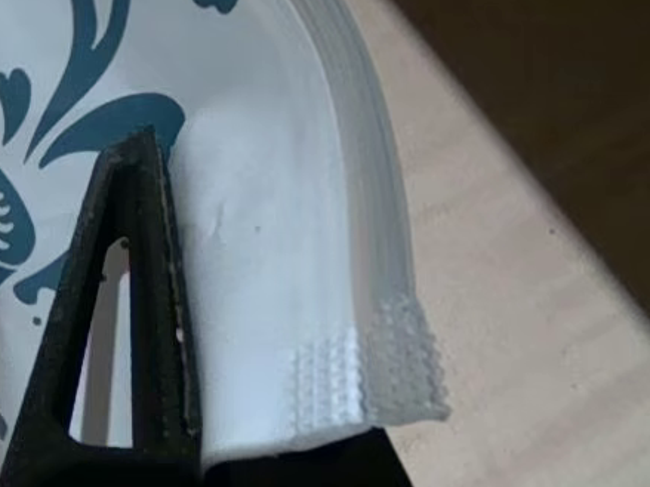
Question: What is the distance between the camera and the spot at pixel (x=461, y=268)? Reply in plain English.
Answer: That's 21.7 centimetres.

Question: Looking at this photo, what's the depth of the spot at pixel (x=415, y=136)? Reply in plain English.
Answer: 22.9 centimetres, roughly.

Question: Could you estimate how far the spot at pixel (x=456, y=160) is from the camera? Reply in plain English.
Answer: Estimated at 22.8 centimetres.

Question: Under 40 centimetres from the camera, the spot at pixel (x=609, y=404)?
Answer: yes

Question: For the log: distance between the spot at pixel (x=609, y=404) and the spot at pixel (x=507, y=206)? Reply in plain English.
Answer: approx 4.6 centimetres

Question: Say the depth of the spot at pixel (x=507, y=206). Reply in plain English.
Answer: Looks like 22.5 centimetres.

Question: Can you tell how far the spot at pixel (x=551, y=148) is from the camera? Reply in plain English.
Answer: I'd say 23.3 centimetres.

